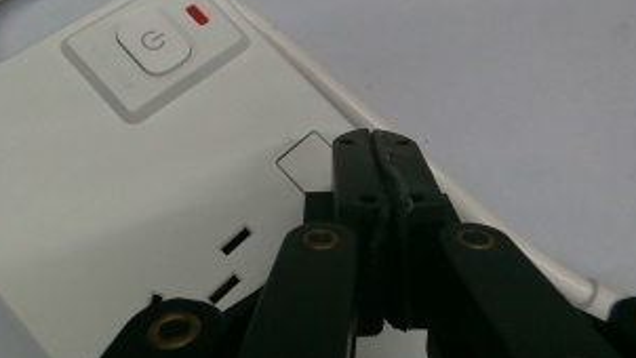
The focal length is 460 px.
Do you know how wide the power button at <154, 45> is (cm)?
1.3 centimeters

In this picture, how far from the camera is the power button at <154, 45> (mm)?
116 millimeters

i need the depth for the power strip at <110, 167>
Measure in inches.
4.2 inches

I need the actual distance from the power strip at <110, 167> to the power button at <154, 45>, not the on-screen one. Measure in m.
0.033 meters

